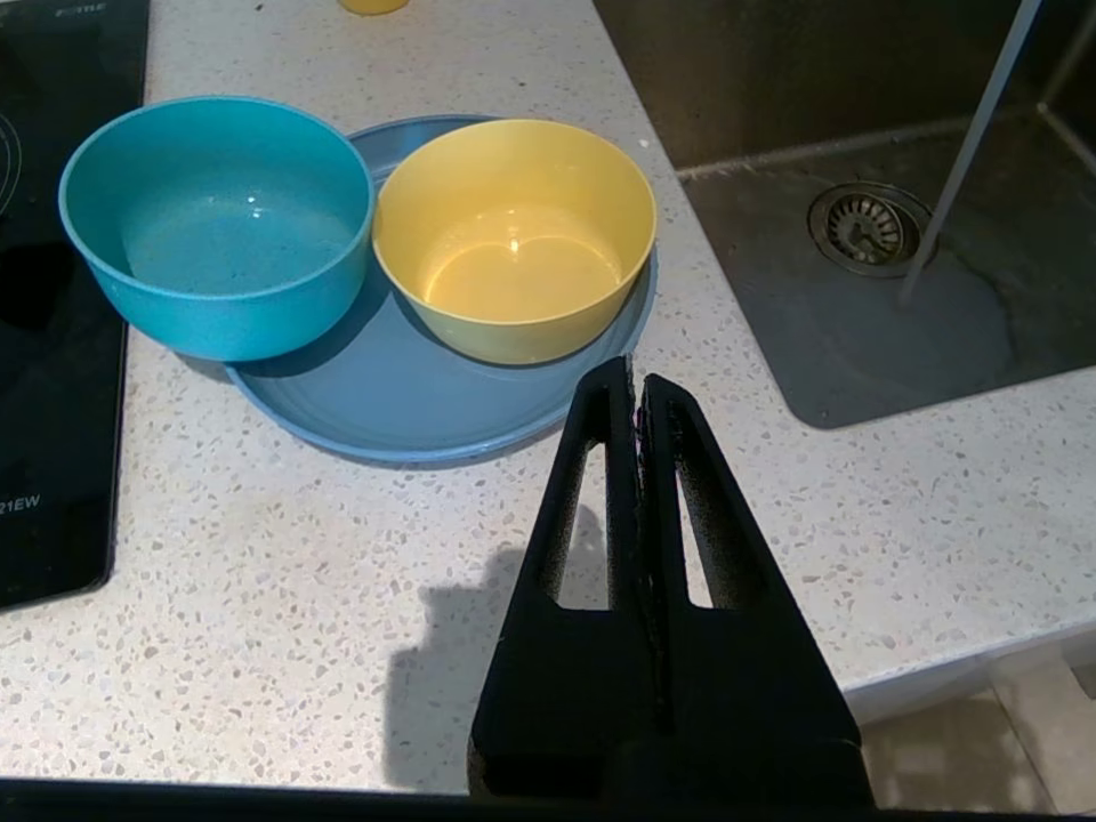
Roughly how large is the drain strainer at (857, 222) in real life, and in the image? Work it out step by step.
Actual span: about 9.6 cm
Edges: (813, 204), (916, 247)
Span in pixels = sqrt((916 - 813)^2 + (247 - 204)^2) = 112 px
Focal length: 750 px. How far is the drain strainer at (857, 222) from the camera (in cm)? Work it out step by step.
Depth = focal length * actual span / span in pixels = 750 * 9.6 / 112 = 64.3 cm
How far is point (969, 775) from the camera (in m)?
0.95
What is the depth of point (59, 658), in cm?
26.9
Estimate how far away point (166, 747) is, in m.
0.25
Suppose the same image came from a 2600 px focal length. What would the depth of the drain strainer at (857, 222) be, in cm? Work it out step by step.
Depth = focal length * actual span / span in pixels = 2600 * 9.6 / 112 = 222.9 cm
